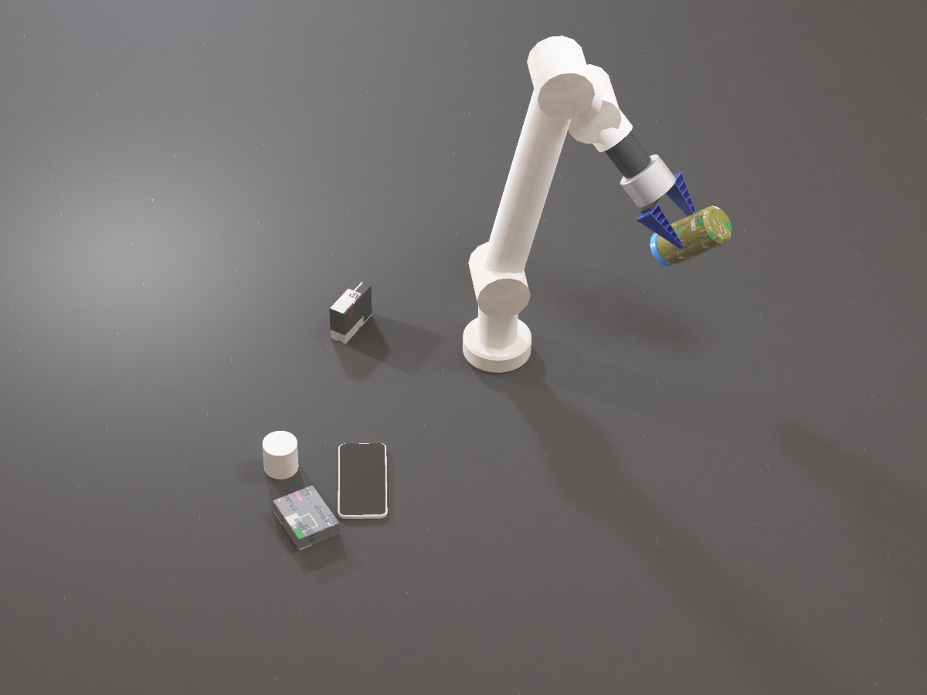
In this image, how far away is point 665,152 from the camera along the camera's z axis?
4.056 meters

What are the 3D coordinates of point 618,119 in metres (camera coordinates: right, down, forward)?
(0.239, -0.352, 3.461)

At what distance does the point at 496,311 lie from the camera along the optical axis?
11.633 feet

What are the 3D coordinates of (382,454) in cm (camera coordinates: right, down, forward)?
(-12.5, 16.6, 348.3)

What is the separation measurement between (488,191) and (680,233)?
534 mm

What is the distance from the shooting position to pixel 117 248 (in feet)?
12.604

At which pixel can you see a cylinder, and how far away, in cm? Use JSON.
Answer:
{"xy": [280, 455], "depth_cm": 341.7}

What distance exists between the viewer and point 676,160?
13.254 feet

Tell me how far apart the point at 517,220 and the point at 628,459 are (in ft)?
1.353

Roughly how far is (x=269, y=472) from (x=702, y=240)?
76.4 centimetres

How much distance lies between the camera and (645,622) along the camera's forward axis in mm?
3256

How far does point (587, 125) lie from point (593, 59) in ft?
2.710

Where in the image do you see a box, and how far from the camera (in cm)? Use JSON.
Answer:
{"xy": [351, 311], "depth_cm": 364.8}

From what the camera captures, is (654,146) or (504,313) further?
(654,146)

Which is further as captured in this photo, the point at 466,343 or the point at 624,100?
the point at 624,100

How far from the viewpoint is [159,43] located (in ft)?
14.033

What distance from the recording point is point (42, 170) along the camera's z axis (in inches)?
157.21

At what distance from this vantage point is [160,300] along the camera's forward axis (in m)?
3.746

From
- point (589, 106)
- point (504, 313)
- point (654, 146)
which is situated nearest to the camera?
point (589, 106)
